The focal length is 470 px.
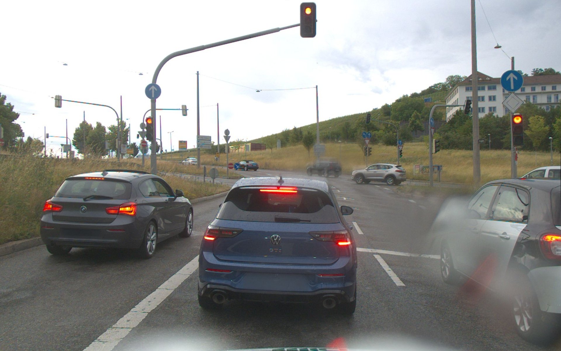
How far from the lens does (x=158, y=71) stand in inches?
699

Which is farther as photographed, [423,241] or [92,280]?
[423,241]

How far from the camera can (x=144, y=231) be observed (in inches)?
307

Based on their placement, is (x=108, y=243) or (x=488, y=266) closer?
(x=488, y=266)

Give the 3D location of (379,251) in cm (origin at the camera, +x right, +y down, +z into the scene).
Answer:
(196, 154, 974)

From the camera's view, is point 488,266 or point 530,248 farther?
point 488,266

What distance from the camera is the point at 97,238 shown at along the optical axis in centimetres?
739

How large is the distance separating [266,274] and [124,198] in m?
3.90

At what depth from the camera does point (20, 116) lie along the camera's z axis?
72450 mm

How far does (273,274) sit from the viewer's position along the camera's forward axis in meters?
4.60

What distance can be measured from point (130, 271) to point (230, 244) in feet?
10.5

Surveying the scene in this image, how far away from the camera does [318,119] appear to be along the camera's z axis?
67.9 metres

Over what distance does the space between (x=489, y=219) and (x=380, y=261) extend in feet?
10.1

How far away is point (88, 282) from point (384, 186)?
1184 inches

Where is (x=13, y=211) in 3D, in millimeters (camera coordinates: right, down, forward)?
(-5317, 712, 9222)

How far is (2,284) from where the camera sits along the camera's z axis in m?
6.22

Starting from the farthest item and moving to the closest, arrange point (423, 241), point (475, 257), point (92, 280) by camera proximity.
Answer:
point (423, 241) > point (92, 280) > point (475, 257)

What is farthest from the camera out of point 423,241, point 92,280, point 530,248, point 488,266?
point 423,241

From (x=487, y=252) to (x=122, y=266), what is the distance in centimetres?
532

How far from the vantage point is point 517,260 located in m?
4.93

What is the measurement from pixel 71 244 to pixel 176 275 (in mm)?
1882

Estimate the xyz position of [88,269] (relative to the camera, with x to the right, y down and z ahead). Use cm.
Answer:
(-306, 144, 734)

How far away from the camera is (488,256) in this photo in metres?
5.60
